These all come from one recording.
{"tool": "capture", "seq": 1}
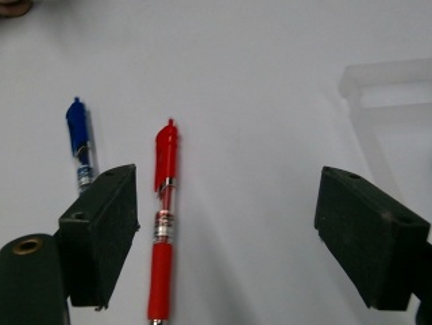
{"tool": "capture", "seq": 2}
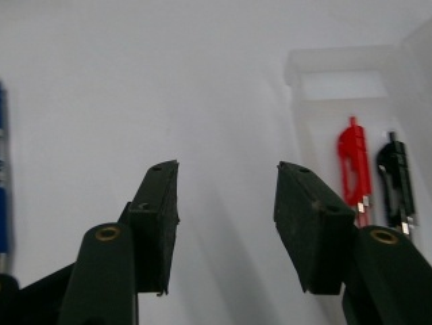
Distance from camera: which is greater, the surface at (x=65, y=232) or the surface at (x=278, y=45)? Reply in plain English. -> The surface at (x=278, y=45) lies farther out.
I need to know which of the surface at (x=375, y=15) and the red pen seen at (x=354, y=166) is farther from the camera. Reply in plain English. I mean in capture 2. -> The surface at (x=375, y=15) is deeper.
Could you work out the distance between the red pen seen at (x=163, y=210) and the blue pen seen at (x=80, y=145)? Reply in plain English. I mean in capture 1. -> Straight line: 8.4 centimetres.
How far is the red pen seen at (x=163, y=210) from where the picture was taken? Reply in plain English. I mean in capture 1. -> 17.6 centimetres.
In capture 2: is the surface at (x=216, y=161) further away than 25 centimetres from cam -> no
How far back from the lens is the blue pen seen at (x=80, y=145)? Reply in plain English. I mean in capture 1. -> 20.6 centimetres or so.
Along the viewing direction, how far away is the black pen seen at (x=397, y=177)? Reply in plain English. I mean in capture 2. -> Looks like 16.7 centimetres.
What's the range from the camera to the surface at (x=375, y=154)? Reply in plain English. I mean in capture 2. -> That's 18.3 centimetres.
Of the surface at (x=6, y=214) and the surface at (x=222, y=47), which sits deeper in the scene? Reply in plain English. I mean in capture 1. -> The surface at (x=222, y=47).
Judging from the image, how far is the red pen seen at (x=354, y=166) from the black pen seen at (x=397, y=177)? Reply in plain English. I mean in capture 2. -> Approximately 2.3 centimetres.
